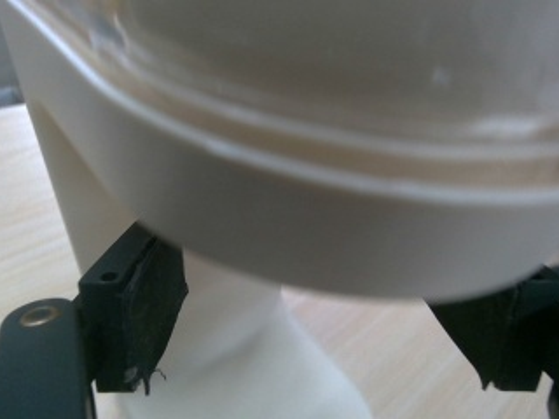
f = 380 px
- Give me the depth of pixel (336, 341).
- Approximately 23.7cm.
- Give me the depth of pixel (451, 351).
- Approximately 24.3cm.
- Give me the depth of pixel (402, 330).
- Approximately 25.0cm.
